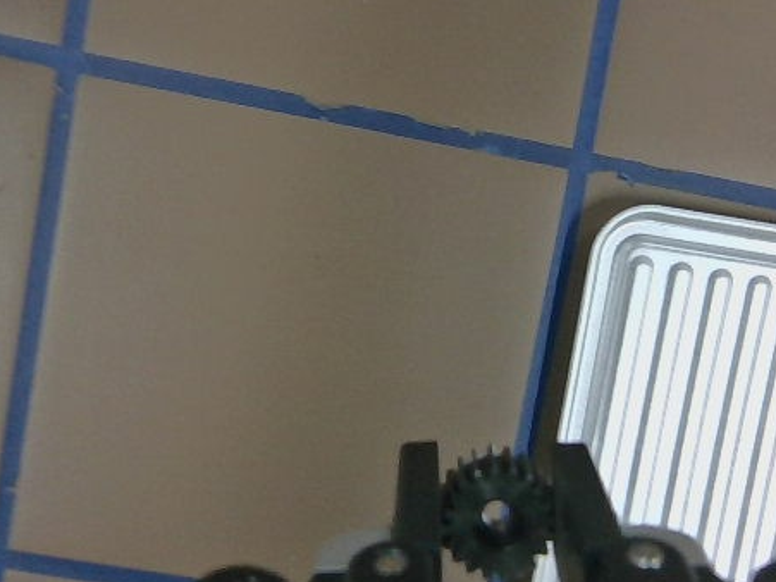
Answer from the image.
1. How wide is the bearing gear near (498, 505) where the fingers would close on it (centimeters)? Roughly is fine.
Roughly 2 centimeters.
